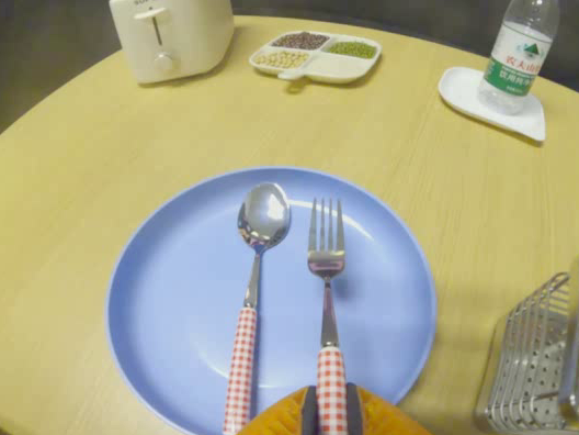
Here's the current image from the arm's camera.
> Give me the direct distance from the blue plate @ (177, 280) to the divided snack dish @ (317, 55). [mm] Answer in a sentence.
Taking depth into account, the blue plate @ (177, 280) and the divided snack dish @ (317, 55) are 368 millimeters apart.
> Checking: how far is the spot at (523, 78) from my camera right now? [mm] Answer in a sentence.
Looking through the camera, the spot at (523, 78) is about 316 millimeters away.
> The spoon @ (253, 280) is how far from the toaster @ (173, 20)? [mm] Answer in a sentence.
In the real scene, the toaster @ (173, 20) and the spoon @ (253, 280) are separated by 365 millimeters, point to point.
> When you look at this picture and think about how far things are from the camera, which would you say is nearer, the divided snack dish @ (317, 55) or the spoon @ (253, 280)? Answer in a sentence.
Of the divided snack dish @ (317, 55) and the spoon @ (253, 280), the camera is closer to the spoon.
